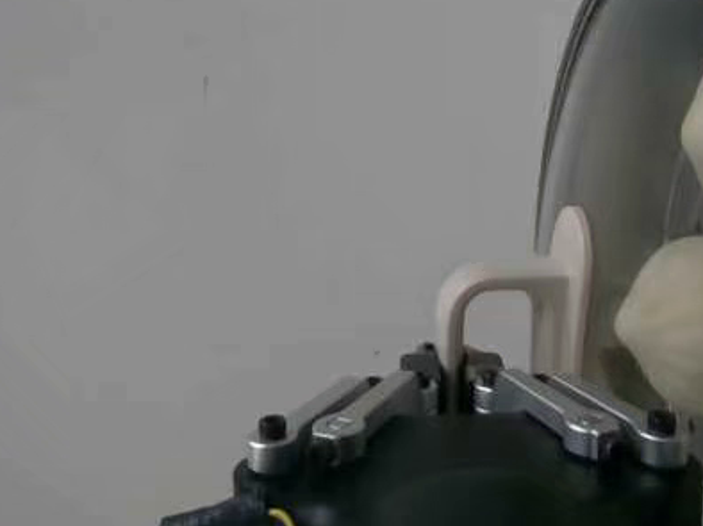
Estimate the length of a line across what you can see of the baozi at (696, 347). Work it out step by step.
Physical size ≈ 7.7 cm
Opposite edges: (696, 238), (696, 414)
Apparent size = 414 - 238 = 176 px
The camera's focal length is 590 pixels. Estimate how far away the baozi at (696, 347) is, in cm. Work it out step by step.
Depth = focal length × physical size / apparent size = 590 × 7.7 / 176 = 25.8 cm
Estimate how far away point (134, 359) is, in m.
0.50
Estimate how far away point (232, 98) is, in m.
0.48
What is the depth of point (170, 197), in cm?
48.6
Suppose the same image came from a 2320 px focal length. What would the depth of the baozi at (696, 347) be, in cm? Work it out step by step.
Depth = focal length × physical size / apparent size = 2320 × 7.7 / 176 = 101.5 cm
